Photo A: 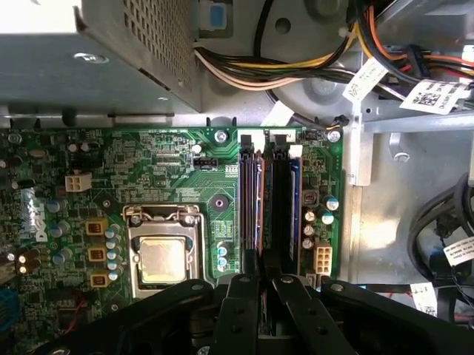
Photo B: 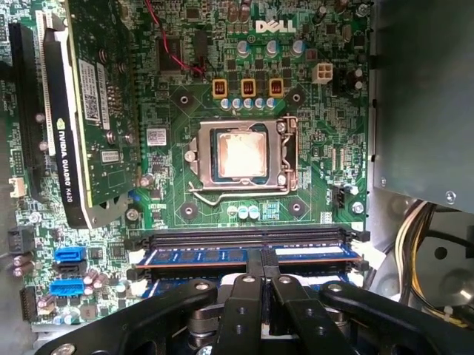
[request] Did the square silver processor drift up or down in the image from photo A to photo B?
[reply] up
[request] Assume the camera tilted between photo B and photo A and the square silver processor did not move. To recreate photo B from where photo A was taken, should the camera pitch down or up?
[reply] down
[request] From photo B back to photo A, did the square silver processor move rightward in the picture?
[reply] no
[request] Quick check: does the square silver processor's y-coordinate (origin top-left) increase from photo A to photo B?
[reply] no
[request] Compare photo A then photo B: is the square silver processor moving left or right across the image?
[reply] right
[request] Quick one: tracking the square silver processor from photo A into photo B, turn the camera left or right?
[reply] right
